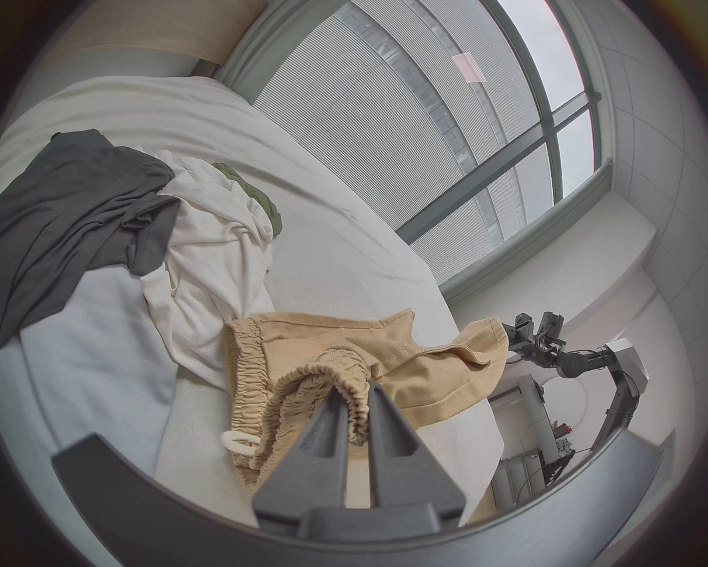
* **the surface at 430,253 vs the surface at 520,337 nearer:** surface at 520,337
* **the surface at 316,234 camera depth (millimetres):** 419
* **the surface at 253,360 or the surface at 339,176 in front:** surface at 253,360
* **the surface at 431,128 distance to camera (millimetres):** 941
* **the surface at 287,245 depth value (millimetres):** 326
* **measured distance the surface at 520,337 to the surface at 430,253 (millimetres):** 1324
